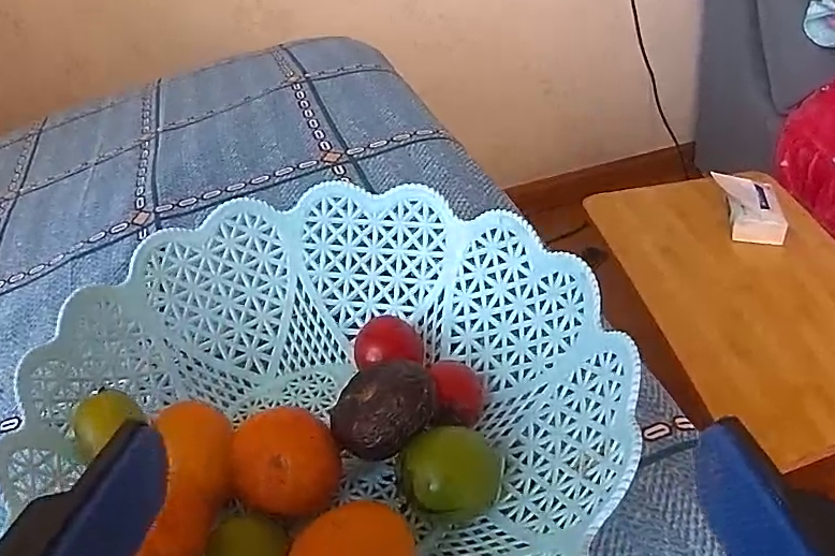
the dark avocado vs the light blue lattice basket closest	the dark avocado
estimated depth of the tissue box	38in
